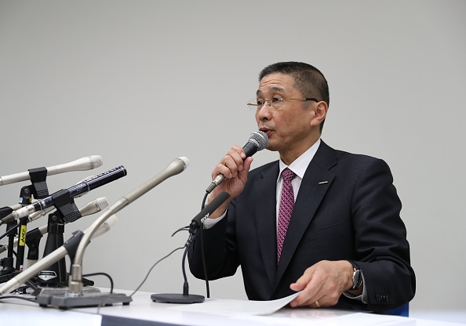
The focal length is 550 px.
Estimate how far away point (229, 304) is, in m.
1.251
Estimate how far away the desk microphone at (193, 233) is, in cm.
134.9
